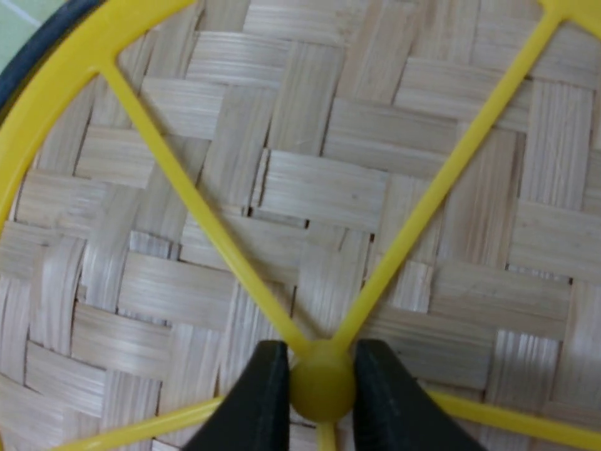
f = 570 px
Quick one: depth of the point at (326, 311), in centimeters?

Around 11.9cm.

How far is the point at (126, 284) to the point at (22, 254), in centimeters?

About 3.5cm.

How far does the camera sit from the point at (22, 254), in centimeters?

14.4cm or so.

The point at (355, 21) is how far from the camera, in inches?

Around 5.2in.

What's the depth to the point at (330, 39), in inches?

About 5.2in.

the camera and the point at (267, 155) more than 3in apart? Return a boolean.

true

